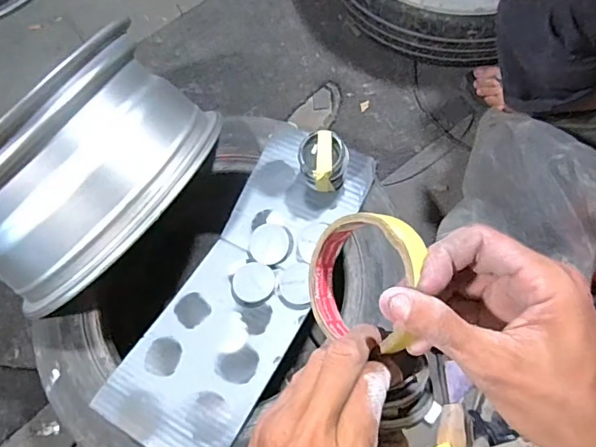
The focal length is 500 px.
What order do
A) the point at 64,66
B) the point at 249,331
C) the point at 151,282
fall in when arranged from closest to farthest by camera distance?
the point at 64,66, the point at 249,331, the point at 151,282

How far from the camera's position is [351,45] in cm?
102.2

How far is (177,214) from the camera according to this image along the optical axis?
905 millimetres

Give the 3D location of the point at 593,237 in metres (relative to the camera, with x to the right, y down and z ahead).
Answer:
(0.419, 0.020, 0.715)

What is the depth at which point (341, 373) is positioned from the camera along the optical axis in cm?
26.5

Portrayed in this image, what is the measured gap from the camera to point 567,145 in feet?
2.399

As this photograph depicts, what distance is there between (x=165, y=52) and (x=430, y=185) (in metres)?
0.622

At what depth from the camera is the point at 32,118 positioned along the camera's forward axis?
552 mm

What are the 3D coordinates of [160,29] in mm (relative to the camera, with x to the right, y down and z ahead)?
(-303, -426, 1088)

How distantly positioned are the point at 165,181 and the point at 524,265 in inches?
17.80

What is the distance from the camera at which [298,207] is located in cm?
71.6

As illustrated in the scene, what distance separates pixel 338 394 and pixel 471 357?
70 millimetres

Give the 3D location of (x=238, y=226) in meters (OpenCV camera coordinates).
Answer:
(-0.088, 0.004, 0.734)

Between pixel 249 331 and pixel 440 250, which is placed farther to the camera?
pixel 249 331

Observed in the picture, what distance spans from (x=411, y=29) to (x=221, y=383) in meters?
0.686

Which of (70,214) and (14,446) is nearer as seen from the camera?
(70,214)

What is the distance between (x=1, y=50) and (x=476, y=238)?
1191 millimetres

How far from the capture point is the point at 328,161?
0.649 metres

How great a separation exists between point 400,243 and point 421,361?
0.265ft

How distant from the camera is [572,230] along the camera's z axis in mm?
723

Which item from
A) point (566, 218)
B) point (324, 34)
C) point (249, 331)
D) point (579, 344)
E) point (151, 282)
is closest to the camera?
point (579, 344)

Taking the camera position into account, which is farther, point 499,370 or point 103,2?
point 103,2

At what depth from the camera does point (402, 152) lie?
923 millimetres
